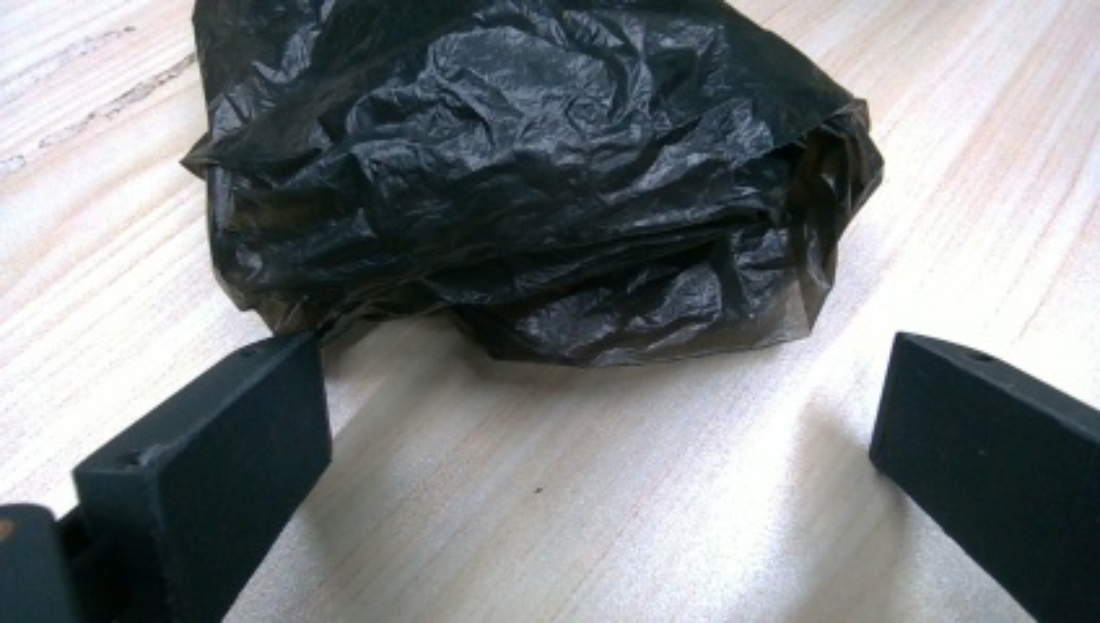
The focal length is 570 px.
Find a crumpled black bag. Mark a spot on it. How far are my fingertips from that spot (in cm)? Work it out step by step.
Where the fingertips would meet: at (598, 349), depth ~ 11.4 cm
Crumpled black bag: at (520, 183), depth ~ 6.8 cm
Ahead = object depth - fingertip depth = 6.8 - 11.4 = -4.6 cm
Right of the fingertips ~ -1.3 cm
Down from the fingertips ~ -2.3 cm
Straight-line distance = sqrt(ahead**2 + right**2 + down**2) = sqrt((-4.6)**2 + (-1.3)**2 + (-2.3)**2) = 5.3 cm
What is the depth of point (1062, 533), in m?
0.061
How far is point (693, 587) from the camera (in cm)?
8.9
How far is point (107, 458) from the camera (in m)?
0.053
